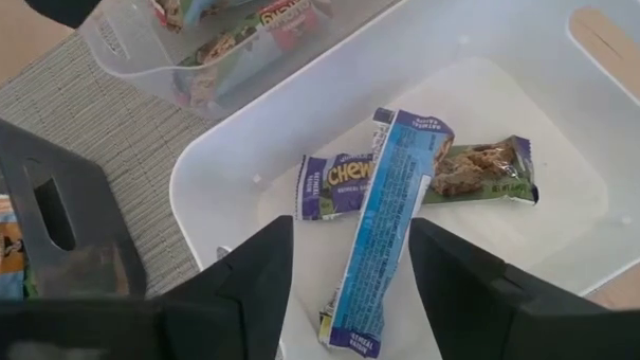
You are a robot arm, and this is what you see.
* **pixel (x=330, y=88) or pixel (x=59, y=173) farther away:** pixel (x=59, y=173)
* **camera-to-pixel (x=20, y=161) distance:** 179 mm
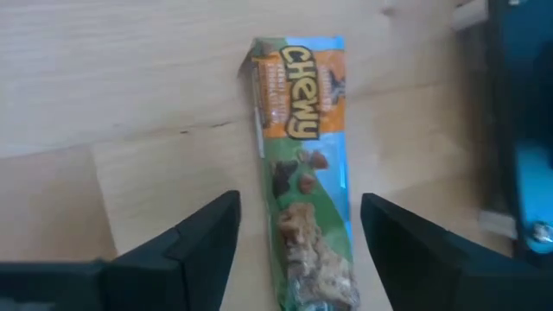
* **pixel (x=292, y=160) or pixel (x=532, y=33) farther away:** pixel (x=532, y=33)
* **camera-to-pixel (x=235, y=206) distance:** 90 mm
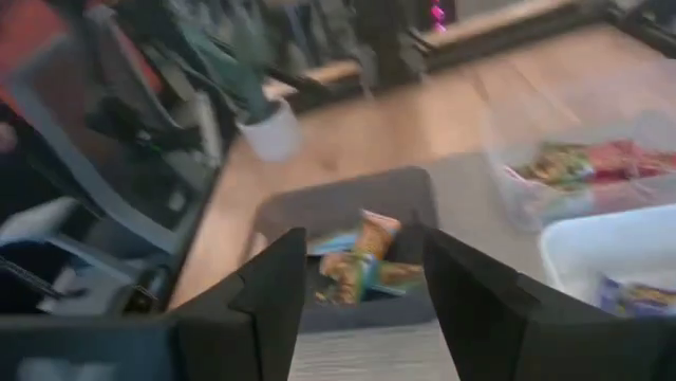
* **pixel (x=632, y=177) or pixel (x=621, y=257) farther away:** pixel (x=632, y=177)
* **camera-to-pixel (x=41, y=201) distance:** 1046 mm
